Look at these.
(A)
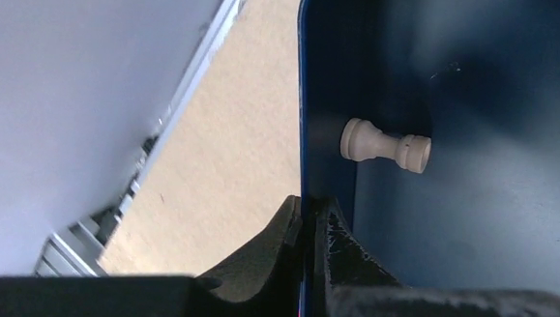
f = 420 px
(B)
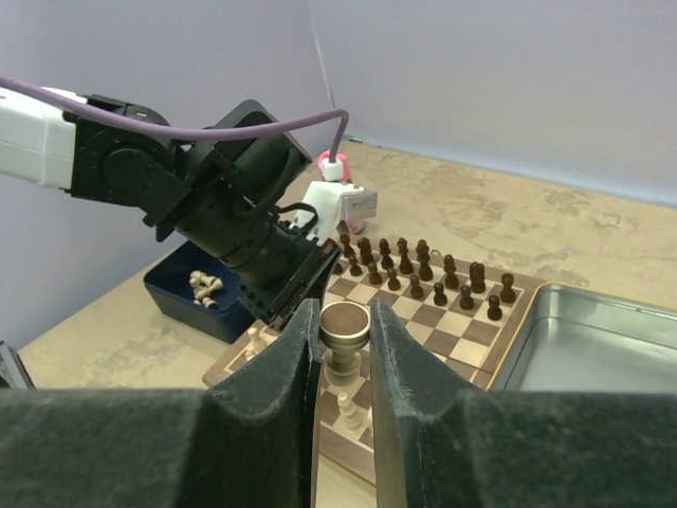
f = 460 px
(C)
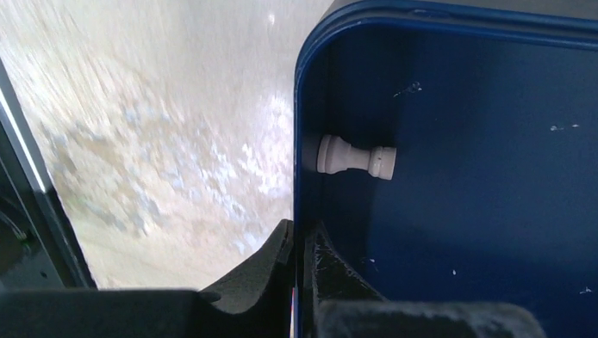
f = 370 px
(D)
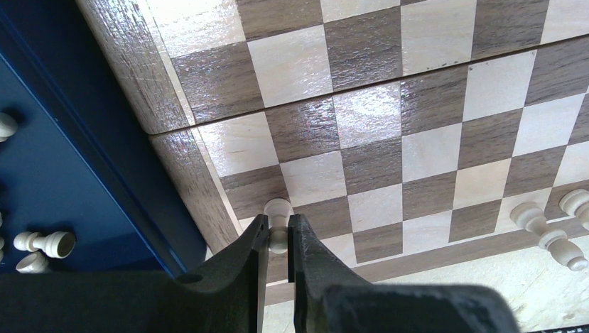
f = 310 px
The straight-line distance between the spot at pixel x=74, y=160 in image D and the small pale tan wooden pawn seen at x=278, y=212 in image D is 114 mm.
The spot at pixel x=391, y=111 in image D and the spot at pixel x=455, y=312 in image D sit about 120 mm from each other.
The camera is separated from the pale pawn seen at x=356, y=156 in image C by 154 mm.
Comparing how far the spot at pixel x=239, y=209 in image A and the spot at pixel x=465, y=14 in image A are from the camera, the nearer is the spot at pixel x=465, y=14 in image A.
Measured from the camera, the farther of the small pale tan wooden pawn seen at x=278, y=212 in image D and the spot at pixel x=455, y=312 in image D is the small pale tan wooden pawn seen at x=278, y=212 in image D.
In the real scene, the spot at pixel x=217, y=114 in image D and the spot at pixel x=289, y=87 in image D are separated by 34 mm, point to point.
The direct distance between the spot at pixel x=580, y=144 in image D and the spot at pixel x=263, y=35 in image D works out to 177 mm.
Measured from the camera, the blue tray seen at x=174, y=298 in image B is 597 mm away.
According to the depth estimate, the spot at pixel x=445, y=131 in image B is 824 mm from the camera.
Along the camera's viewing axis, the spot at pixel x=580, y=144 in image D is 162 mm out.
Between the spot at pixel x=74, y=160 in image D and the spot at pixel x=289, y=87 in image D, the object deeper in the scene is the spot at pixel x=74, y=160 in image D.
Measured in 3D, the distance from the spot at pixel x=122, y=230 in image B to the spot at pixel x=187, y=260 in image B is 161 mm.
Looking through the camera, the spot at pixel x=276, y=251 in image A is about 94 mm away.
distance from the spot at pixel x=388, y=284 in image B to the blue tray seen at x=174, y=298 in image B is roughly 274 mm
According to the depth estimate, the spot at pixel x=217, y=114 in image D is 134 mm from the camera.
